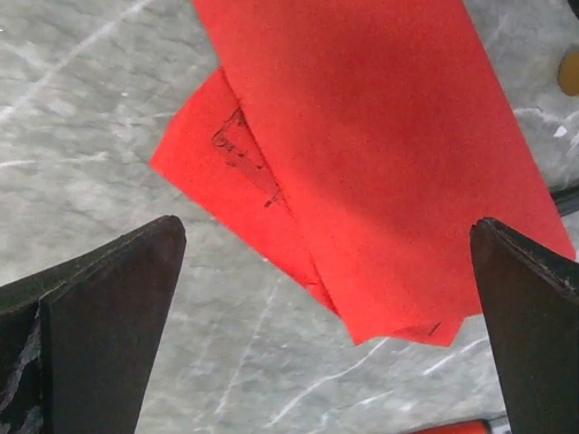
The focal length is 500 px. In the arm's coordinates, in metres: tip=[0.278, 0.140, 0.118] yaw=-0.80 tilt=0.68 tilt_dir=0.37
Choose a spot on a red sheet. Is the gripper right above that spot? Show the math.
Red sheet: pixel (344, 144)
Going straight down, the gripper lands at: (271, 154)
Error right in the picture: about 0.037 m
Error up in the picture: about 0.003 m
Picture right, in the arm's axes = (cos(yaw), sin(yaw)) = (cos(-0.80), sin(-0.80)) = (0.697, -0.717)
Picture up, in the arm's axes = (-sin(yaw), cos(yaw)) = (0.717, 0.697)
Move = error right * picture right + error up * picture up = 0.037 * (0.697, -0.717) + 0.003 * (0.717, 0.697) = (0.028, -0.024) m
Goal = tip + move = (0.278, 0.140) + (0.028, -0.024) = (0.306, 0.116) m
Length of the move = sqrt(0.028^2 + (-0.024)^2) = 0.037 m
Lined up (within 0.02 m)? 0.037 >= 0.02, so no
